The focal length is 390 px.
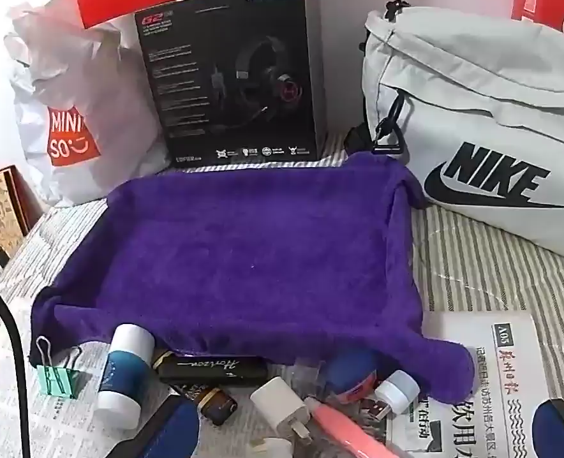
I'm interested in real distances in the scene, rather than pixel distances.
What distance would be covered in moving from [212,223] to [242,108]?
0.152m

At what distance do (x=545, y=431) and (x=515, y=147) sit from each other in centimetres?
27.8

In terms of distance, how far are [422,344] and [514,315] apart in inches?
3.78

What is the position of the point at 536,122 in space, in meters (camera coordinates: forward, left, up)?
(0.276, -0.210, 0.101)

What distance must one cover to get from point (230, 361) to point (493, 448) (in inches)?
7.50

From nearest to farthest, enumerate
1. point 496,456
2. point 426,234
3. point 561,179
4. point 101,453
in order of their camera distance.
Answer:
point 496,456 → point 101,453 → point 561,179 → point 426,234

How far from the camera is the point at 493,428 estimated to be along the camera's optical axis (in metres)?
0.200

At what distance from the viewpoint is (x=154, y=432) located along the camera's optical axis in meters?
0.084

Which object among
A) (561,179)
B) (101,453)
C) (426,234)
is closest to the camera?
(101,453)

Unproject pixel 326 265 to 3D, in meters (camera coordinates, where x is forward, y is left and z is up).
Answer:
(0.341, -0.039, -0.032)

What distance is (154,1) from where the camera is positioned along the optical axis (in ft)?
1.284

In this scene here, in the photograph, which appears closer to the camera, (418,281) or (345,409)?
(345,409)

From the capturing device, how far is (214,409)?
0.808ft

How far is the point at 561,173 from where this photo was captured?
26.2 cm

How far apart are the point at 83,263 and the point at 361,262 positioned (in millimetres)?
284

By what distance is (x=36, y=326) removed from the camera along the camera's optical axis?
302 millimetres

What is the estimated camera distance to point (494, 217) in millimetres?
333

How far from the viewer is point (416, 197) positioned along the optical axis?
0.377 metres

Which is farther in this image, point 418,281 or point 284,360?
point 418,281

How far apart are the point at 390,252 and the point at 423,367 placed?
0.110 metres

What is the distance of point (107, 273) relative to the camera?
1.291ft

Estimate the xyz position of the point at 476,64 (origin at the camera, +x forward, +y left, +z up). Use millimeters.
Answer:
(311, -170, 162)

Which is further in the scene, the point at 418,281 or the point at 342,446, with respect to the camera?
the point at 418,281
